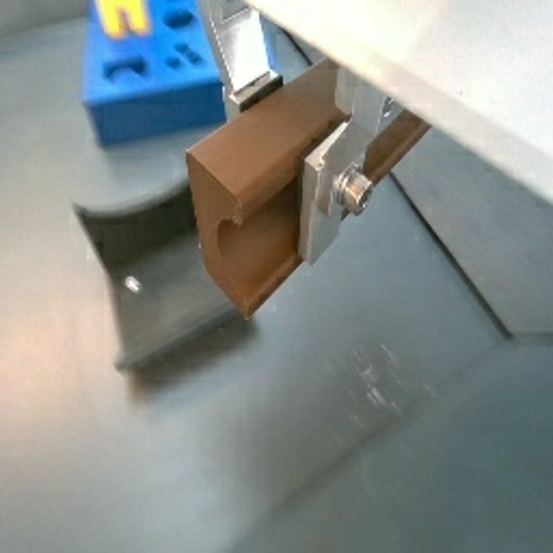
> How far away from the viewer does pixel (275, 279) sit (mm)? Format: JSON
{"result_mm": 139}
> Depth comparison between pixel (417, 450) and pixel (394, 368): which is farther? Format: JSON
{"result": "pixel (394, 368)"}
> Measure how far pixel (417, 450) and pixel (394, 368) are from each other. I need it in mm. Format: JSON
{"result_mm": 66}
> Looking at this photo, what's the depth of pixel (230, 515) (mm)? Format: JSON
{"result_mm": 250}
